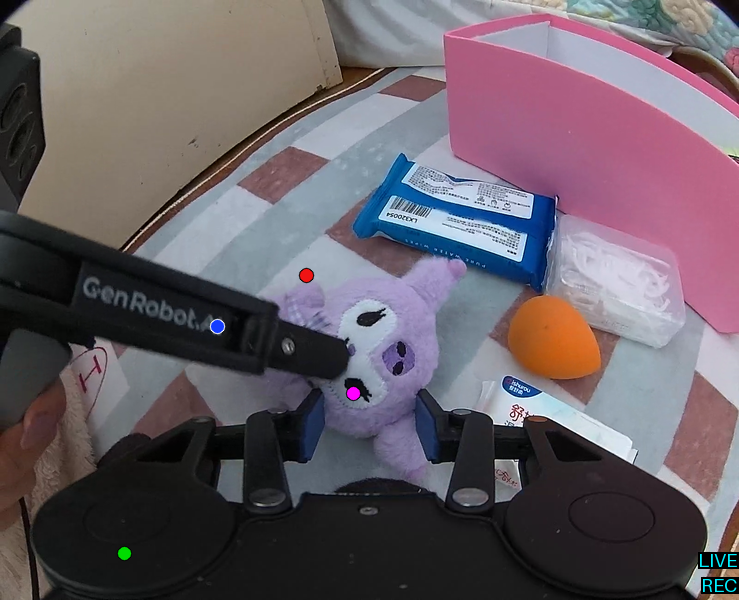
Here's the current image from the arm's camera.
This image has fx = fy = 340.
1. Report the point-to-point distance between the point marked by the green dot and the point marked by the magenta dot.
About 109mm
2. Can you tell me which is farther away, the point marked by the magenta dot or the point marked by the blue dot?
The point marked by the magenta dot
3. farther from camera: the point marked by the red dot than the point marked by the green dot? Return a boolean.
True
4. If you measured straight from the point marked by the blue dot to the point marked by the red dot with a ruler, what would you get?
About 152mm
